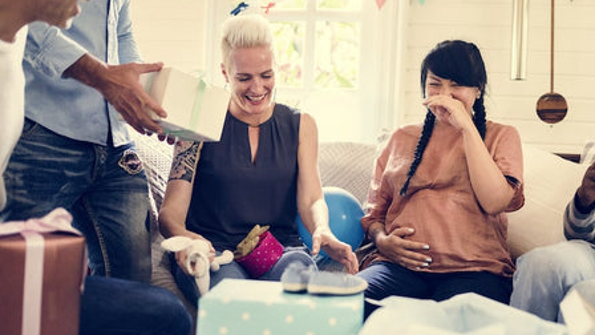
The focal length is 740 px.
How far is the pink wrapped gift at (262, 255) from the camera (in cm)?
194.8
